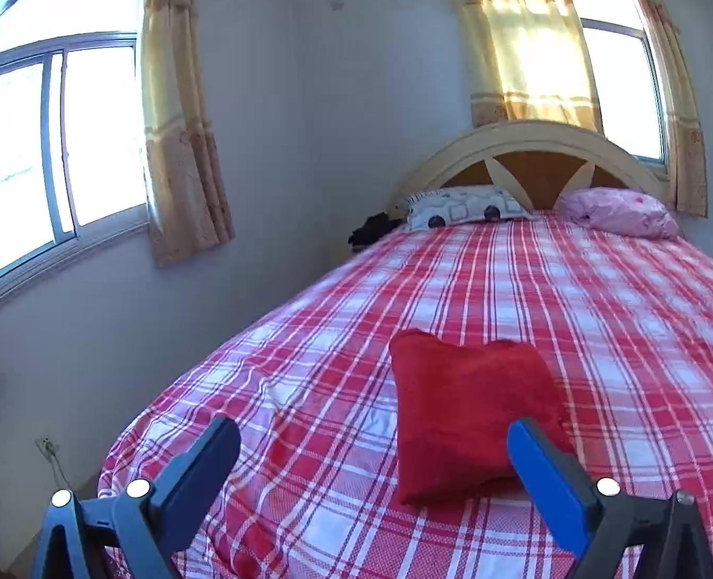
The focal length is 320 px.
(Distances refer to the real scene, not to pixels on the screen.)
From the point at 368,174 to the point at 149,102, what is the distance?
141.2cm

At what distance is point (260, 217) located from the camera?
5.278 ft

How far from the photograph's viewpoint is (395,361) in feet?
1.346

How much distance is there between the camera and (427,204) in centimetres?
143.9

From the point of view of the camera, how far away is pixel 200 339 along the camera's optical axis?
4.135ft

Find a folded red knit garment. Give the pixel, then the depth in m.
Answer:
[473,416], 0.294 m

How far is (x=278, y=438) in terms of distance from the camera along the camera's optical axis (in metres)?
0.339

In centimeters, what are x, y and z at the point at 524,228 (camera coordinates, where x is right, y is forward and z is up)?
(68.2, 118.5, 26.7)

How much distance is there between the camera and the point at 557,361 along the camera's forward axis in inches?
15.24

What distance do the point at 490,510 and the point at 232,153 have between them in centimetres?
165.3

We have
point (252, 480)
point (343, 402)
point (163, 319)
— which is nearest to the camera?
point (252, 480)

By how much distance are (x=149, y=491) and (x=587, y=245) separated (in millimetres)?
1208

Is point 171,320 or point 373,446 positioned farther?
point 171,320

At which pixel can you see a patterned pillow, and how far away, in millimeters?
(462, 208), 1369 millimeters

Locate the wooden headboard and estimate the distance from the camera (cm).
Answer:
(530, 158), 155.0 cm

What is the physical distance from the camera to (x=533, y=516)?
0.625 feet

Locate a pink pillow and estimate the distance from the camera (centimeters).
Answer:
(617, 212), 104.7 centimeters

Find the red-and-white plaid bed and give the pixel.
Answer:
(617,336)

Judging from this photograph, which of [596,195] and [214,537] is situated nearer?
[214,537]

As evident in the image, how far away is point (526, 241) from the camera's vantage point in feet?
3.300

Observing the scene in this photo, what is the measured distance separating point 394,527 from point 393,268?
72.7 centimetres

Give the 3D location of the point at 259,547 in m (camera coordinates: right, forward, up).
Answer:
(-0.088, 0.203, -0.218)
